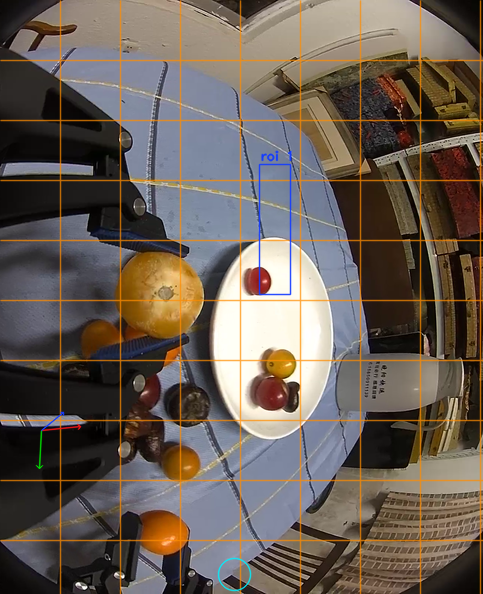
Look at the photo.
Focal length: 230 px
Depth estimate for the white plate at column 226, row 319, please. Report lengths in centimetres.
~24.2 cm
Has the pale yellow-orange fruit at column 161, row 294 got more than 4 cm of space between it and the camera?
yes
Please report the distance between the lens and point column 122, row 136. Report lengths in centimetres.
~6.0 cm
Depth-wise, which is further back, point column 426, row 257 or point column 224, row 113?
point column 426, row 257
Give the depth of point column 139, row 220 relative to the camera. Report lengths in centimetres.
~8.1 cm
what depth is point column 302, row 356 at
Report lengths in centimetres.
~34.0 cm
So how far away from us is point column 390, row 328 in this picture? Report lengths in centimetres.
~103.7 cm
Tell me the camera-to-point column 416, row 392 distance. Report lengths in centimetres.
~32.2 cm
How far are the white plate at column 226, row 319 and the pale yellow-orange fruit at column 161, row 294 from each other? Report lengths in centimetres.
~15.3 cm
